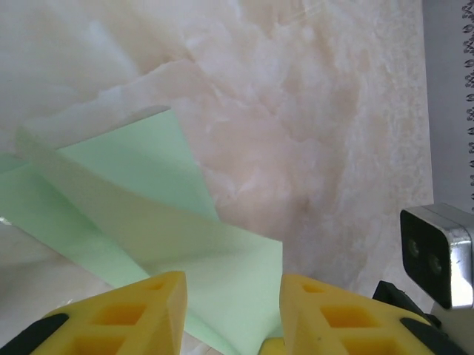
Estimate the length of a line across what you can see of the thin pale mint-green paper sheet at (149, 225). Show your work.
True span ≈ 6.5 cm
Edges: (113, 284), (192, 158)
Span in pixels = √((192 - 113)² + (284 - 158)²) = 149 px
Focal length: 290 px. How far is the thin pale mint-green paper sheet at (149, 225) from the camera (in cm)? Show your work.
Distance = focal length · true span / span in pixels = 290 · 6.5 / 149 = 12.7 cm
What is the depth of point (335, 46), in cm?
24.9
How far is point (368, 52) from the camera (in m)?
0.299
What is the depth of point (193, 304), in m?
0.139
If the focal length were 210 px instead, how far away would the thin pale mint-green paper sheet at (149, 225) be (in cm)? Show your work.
Distance = focal length · true span / span in pixels = 210 · 6.5 / 149 = 9.2 cm
